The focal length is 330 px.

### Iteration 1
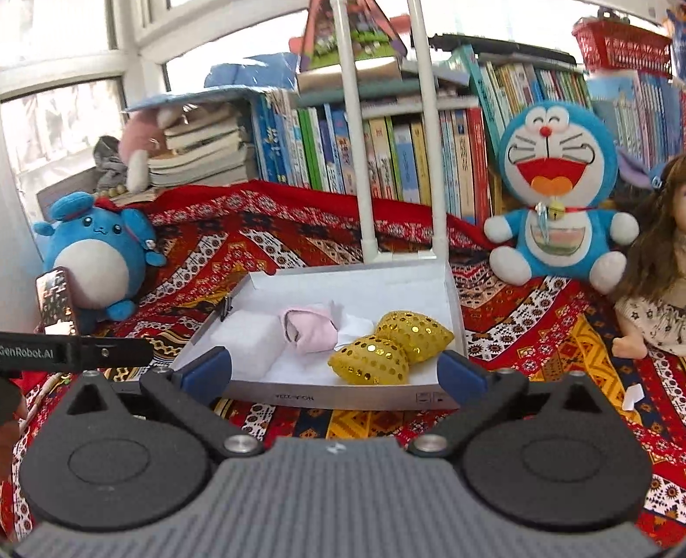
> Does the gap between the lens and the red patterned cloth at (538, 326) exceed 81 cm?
No
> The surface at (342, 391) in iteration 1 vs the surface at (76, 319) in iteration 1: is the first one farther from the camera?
No
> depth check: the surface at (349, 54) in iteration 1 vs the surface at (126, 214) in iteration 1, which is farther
The surface at (126, 214) in iteration 1

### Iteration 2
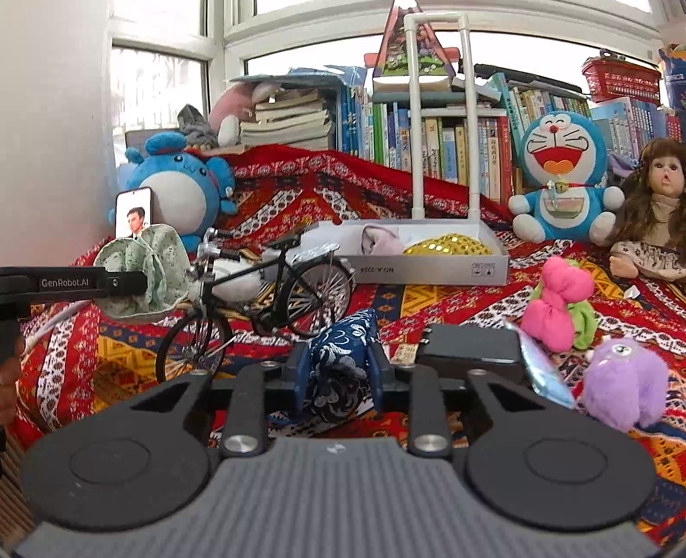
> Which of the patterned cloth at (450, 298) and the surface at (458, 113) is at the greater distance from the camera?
The surface at (458, 113)

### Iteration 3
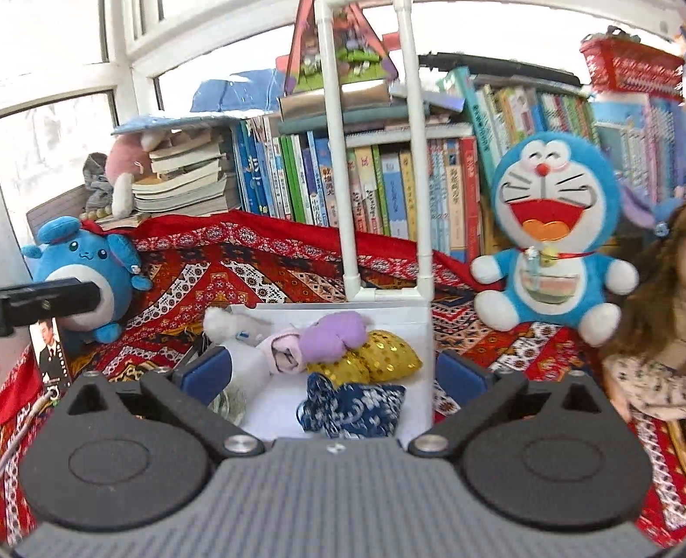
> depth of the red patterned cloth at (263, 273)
Around 50.1 cm
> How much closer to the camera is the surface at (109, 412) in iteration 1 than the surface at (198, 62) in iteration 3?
53.9 cm
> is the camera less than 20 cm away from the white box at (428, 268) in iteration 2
No
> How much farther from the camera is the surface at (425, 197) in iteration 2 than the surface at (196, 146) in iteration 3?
15.6 cm
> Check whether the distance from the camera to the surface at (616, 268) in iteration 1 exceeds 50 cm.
No
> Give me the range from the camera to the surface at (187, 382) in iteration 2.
Around 8.1 cm
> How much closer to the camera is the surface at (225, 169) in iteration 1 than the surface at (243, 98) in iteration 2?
15.1 cm
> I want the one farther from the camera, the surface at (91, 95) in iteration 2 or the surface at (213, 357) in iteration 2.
The surface at (91, 95) in iteration 2
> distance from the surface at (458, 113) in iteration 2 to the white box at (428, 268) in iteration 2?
Around 39.3 cm
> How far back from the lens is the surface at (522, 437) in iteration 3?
Around 5.4 cm
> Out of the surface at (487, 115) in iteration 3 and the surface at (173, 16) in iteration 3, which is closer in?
The surface at (487, 115) in iteration 3
